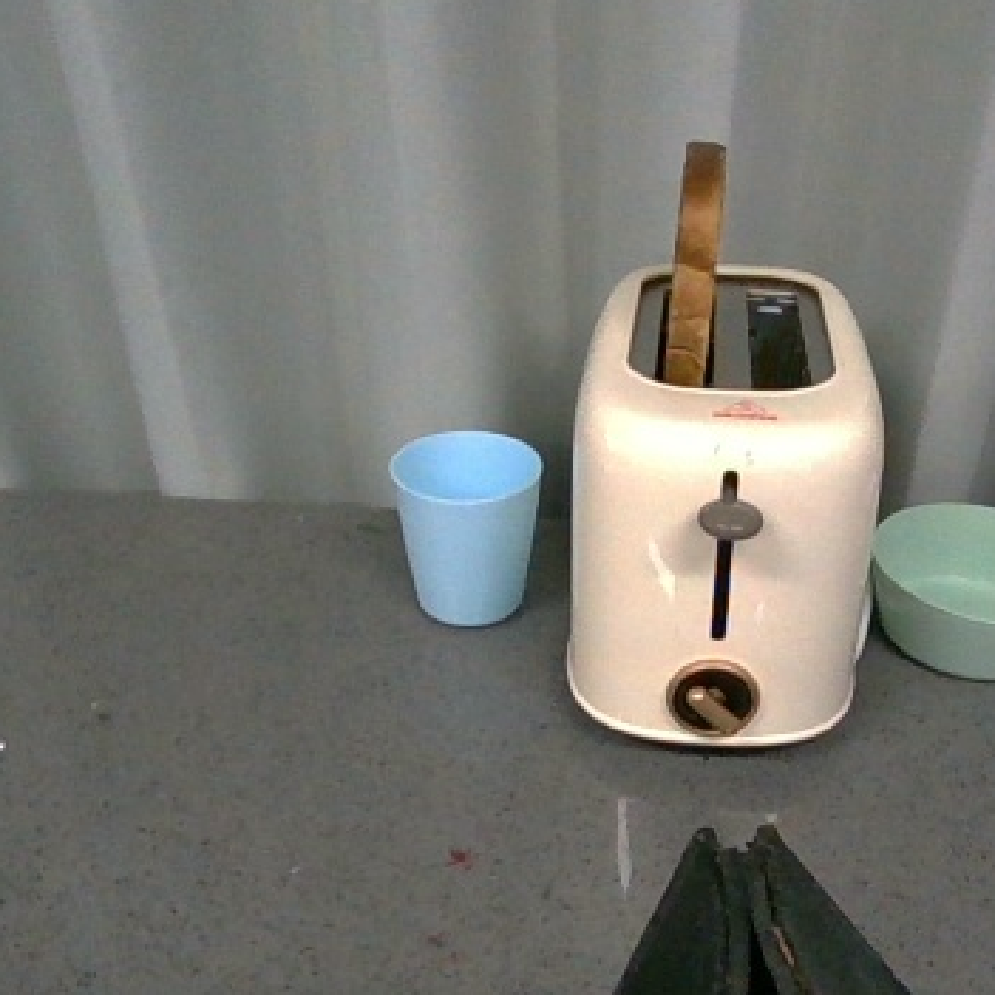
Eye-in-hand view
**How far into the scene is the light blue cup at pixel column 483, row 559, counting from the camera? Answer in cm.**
57.7 centimetres.

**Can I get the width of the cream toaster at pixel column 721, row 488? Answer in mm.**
122 millimetres.

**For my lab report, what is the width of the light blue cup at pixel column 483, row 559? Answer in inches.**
2.6 inches.

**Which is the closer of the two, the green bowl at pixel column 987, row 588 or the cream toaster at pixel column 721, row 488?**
The cream toaster.

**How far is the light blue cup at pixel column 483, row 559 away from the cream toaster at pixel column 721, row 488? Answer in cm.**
18.1 centimetres.

